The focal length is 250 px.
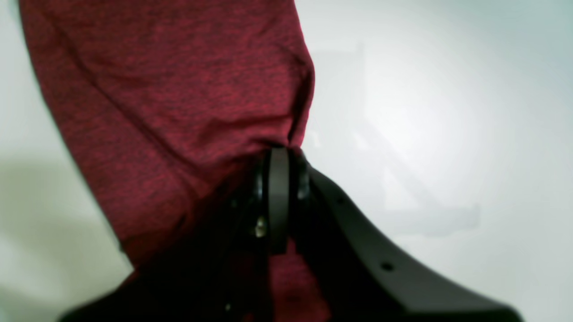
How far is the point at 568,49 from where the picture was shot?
12.2 cm

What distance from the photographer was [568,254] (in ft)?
0.45
